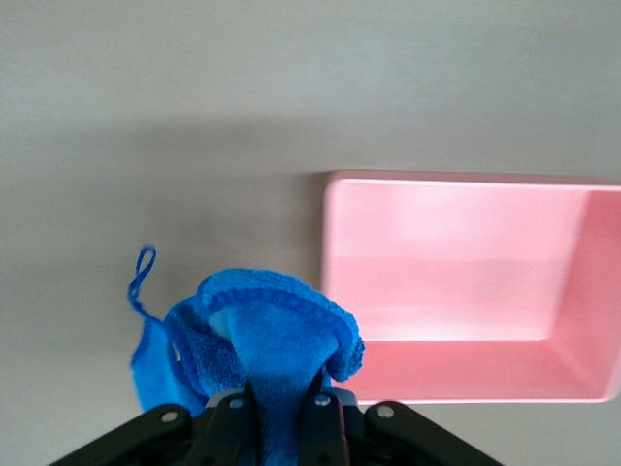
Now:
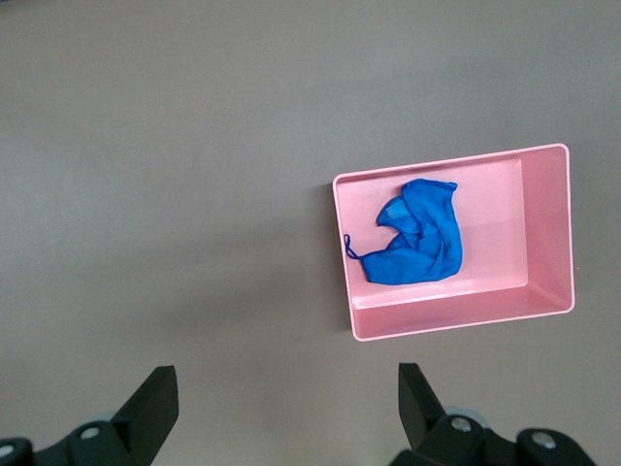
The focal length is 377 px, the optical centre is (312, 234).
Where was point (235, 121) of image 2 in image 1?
[191, 48]
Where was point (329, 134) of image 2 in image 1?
[336, 97]
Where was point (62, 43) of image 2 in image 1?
out of view
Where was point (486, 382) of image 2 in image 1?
[463, 432]
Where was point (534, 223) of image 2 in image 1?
[581, 273]
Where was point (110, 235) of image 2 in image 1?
out of view
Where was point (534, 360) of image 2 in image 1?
[523, 418]
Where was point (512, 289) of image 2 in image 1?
[525, 343]
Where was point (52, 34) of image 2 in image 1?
out of view
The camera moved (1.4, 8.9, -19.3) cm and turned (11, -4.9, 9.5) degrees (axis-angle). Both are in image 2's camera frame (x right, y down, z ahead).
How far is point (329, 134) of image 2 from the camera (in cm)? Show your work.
Match in image 1: (336, 97)
Lens distortion: small
Corrected for the turn = (336, 97) rotated by (-11, 4.9, -9.5) degrees = (350, 169)
Disparity in y = 169 − 134 = 35 px
Pixels from centre = 169 − 234 = -65 px
Depth = (focal length × move down − pixels from centre × move ahead) / disparity = (377 × 8.9 − (-65) × (-19.3)) / 35 = (3355.3 − 1254.5) / 35 = 2100.8 / 35 = 60.0 cm
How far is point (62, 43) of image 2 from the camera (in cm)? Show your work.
Match in image 1: out of view, so can't triangulate
Estimated depth ≈ 57.6 cm
